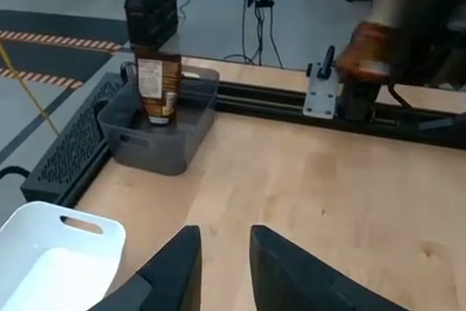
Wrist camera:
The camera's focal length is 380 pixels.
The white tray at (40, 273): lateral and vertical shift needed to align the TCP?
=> Left 19.3 cm, down 20.5 cm.
